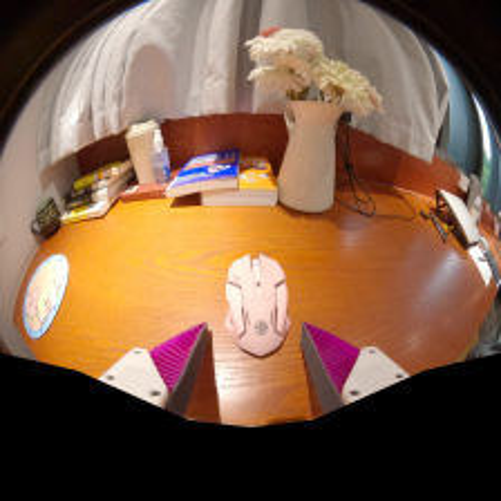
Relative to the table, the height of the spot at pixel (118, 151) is 4 inches.
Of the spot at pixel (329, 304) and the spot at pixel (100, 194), the spot at pixel (329, 304) is lower.
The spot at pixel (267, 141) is 3 inches above the table.
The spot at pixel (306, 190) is 2 inches above the table.
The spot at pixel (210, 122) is 6 inches above the table.
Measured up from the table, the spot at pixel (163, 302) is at 0 inches.
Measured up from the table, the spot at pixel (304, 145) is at 5 inches.
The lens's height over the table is 8 inches.
